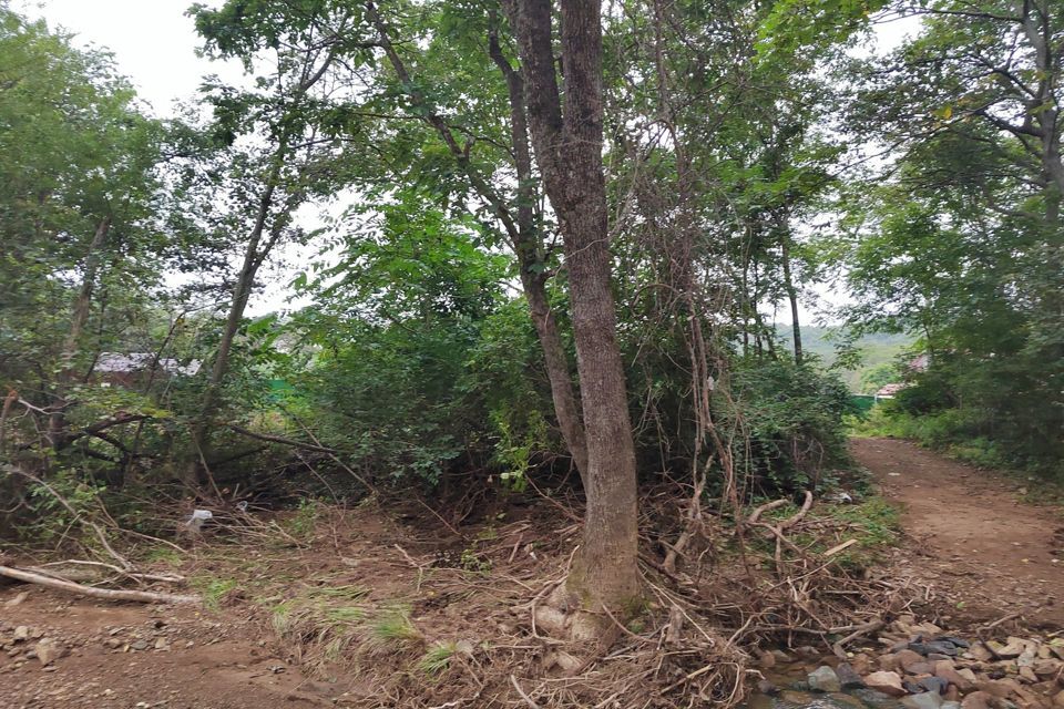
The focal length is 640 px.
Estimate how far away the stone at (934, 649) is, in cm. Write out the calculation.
Opposite edges: (911, 648), (957, 648)
Physical size ~ 32.9 cm
Apparent size = 957 - 911 = 46 px
Depth = focal length * physical size / apparent size = 640 * 32.9 / 46 = 457.7 cm
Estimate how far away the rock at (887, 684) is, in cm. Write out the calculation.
Opposite edges: (863, 676), (906, 691)
Physical size ~ 29.6 cm
Apparent size = sqrt((906 - 863)**2 + (691 - 676)**2) = 46 px
Depth = focal length * physical size / apparent size = 640 * 29.6 / 46 = 411.8 cm
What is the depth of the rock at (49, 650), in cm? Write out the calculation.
Opposite edges: (38, 660), (63, 643)
Physical size ~ 20.1 cm
Apparent size = sqrt((63 - 38)**2 + (660 - 643)**2) = 30 px
Depth = focal length * physical size / apparent size = 640 * 20.1 / 30 = 428.8 cm
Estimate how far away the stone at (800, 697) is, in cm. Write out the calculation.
Opposite edges: (781, 696), (814, 701)
Physical size ~ 21.4 cm
Apparent size = sqrt((814 - 781)**2 + (701 - 696)**2) = 33 px
Depth = focal length * physical size / apparent size = 640 * 21.4 / 33 = 415.0 cm
